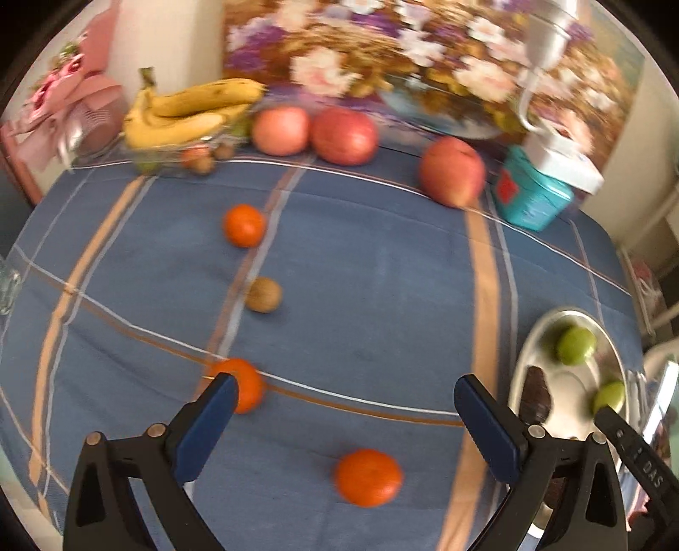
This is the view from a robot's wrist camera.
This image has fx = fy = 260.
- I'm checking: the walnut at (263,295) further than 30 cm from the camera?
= No
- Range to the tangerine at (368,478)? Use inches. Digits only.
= 4.9
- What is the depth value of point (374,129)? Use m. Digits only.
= 0.247
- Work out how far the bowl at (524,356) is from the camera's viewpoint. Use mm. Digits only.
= 162
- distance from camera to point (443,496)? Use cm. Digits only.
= 14.1
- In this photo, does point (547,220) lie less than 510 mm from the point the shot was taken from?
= Yes
